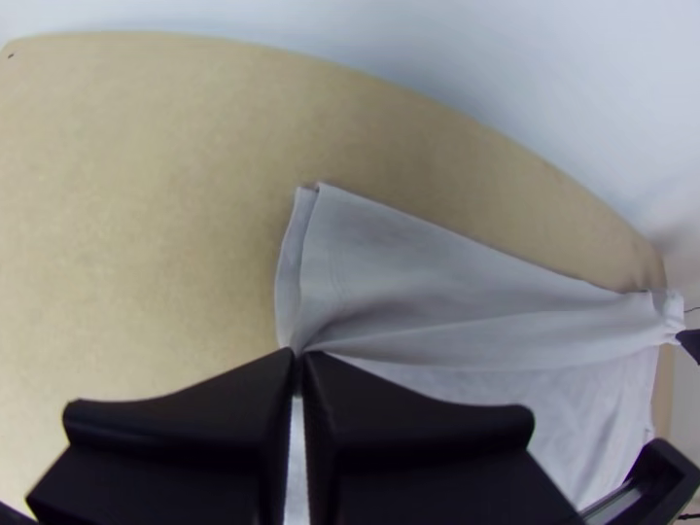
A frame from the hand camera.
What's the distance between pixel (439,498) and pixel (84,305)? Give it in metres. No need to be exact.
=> Looks like 0.17 metres.
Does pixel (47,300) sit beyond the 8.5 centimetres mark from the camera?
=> yes
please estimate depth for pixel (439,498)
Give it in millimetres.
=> It's roughly 34 millimetres from the lens.
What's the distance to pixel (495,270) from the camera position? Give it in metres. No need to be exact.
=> 0.23 metres.
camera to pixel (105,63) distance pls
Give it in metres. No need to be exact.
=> Roughly 0.16 metres.
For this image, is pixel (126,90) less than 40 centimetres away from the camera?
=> yes
